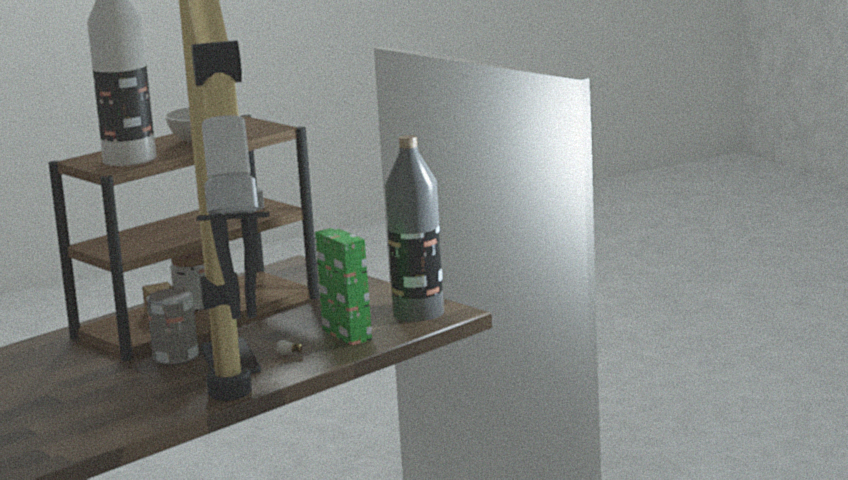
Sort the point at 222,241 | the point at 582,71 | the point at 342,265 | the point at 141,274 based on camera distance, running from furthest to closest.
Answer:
1. the point at 582,71
2. the point at 141,274
3. the point at 342,265
4. the point at 222,241

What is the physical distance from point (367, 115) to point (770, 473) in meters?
2.513

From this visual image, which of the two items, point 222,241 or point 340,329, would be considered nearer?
point 222,241

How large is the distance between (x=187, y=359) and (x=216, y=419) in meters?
0.228

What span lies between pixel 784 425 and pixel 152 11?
8.409ft

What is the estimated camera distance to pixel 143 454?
8.539ft

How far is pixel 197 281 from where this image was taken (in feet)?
10.041

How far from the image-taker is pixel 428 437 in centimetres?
363.8

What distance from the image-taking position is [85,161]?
2.939 m

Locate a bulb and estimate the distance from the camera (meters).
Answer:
[287,347], 2.888 meters

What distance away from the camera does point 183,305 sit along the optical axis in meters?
2.860

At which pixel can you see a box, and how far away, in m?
(343, 285), 2.904 m

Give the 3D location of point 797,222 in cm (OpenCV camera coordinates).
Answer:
(127.6, -6.0, 608.6)

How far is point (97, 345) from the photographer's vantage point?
9.805ft

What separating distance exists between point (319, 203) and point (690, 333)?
1.663 m

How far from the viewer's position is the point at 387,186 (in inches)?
117.05

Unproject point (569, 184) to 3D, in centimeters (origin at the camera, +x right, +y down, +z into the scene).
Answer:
(25.8, -9.8, 315.5)

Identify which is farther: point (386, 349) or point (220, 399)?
point (386, 349)

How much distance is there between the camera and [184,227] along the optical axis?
3.057 meters
